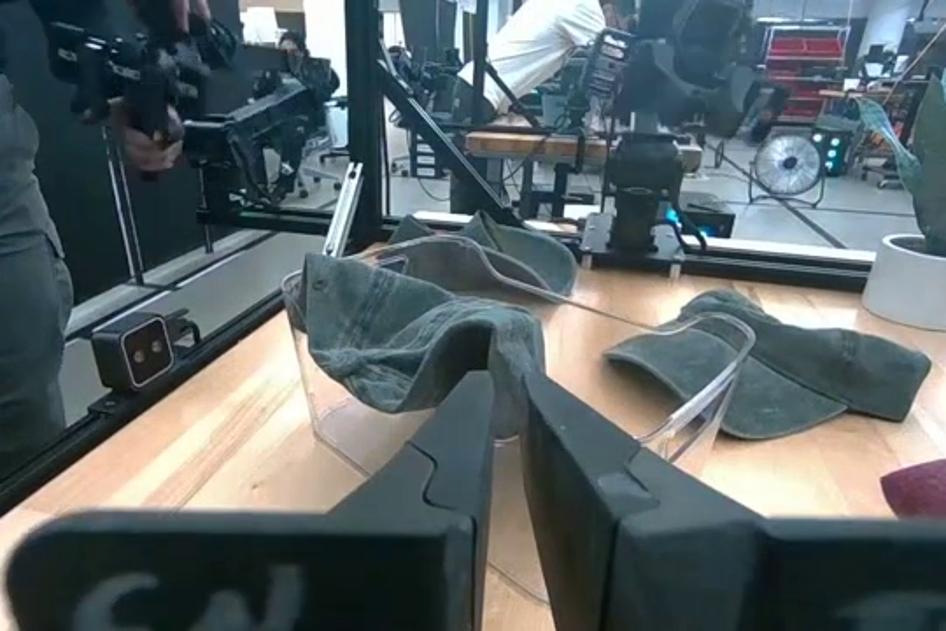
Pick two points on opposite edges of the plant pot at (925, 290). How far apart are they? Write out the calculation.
Real span: about 8.0 cm
Edges: (918, 327), (936, 256)
Span in pixels = sqrt((936 - 918)^2 + (327 - 256)^2) = 73 px
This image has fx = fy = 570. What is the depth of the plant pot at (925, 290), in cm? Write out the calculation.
Distance from the camera = focal length * real span / span in pixels = 570 * 8.0 / 73 = 62.5 cm
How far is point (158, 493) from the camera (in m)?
0.336
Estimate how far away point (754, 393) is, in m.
0.444
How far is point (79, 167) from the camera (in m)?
2.733
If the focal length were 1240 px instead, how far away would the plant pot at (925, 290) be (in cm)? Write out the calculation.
Distance from the camera = focal length * real span / span in pixels = 1240 * 8.0 / 73 = 135.9 cm
